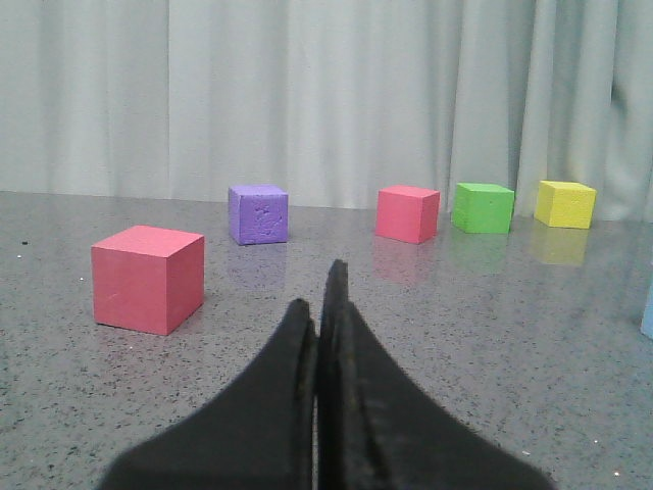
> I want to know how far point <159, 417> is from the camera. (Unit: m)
0.277 m
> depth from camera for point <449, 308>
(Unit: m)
0.438 m
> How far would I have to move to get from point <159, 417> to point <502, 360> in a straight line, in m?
0.231 m
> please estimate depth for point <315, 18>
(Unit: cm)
73.0 cm
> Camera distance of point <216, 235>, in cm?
61.1 cm
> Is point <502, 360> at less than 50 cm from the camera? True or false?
True
